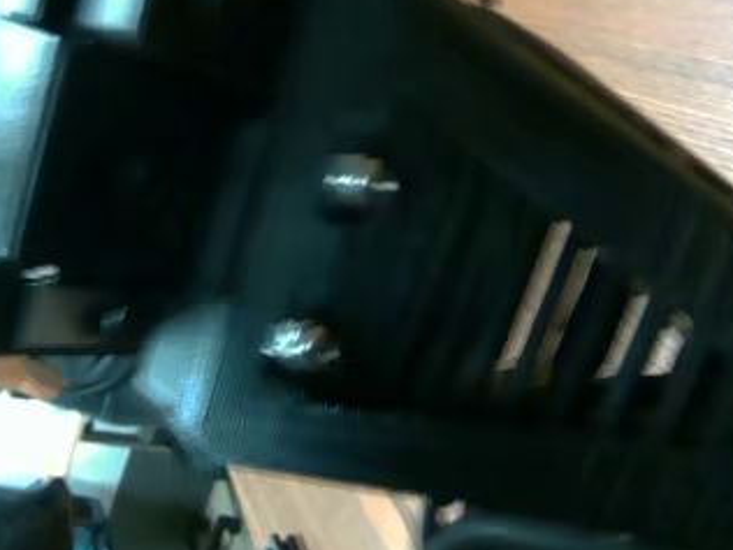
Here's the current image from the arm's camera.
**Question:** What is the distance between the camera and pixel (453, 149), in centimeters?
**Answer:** 7.7 centimeters.

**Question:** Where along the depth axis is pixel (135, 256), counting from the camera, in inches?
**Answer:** 3.6 inches.

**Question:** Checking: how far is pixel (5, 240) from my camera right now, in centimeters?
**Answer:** 8.3 centimeters.

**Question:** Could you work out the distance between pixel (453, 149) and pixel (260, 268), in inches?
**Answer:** 1.0 inches.

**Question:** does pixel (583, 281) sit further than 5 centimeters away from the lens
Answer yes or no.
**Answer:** Yes.

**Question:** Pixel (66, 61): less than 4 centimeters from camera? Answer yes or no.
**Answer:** No.

